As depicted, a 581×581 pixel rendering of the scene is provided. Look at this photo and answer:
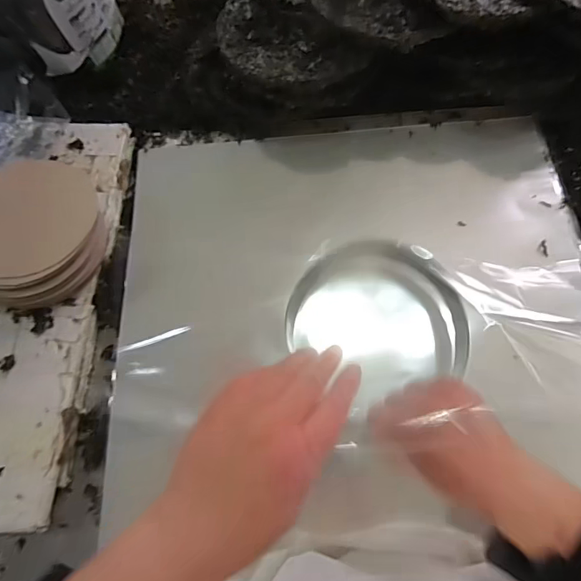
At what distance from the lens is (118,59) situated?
0.600m

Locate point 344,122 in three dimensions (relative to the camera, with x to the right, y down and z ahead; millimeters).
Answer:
(73, -222, 537)

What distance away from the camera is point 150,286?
19.50 inches

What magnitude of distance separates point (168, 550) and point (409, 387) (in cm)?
23.3

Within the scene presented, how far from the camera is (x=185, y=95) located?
0.573 m

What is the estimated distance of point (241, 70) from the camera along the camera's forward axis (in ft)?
1.545

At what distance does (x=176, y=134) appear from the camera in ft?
1.858

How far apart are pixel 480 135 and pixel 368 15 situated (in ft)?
0.702

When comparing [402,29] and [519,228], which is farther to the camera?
[519,228]

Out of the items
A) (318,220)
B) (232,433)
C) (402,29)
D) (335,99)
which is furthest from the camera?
(318,220)

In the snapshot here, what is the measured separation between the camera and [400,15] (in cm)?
43.7

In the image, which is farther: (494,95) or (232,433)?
(494,95)

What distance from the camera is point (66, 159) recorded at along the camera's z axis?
549 mm

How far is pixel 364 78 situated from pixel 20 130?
0.424 metres

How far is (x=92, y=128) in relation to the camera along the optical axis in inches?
22.37

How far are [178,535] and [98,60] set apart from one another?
598 millimetres

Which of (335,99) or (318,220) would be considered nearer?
(335,99)

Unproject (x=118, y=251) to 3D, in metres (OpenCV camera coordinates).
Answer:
(-0.195, -0.049, 0.517)

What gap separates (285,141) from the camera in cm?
55.0

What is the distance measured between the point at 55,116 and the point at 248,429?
1.658 feet

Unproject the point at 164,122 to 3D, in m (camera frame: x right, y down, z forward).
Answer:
(-0.164, -0.227, 0.573)

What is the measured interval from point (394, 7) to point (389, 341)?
366mm

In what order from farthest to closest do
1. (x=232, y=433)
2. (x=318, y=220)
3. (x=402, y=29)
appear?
1. (x=318, y=220)
2. (x=402, y=29)
3. (x=232, y=433)
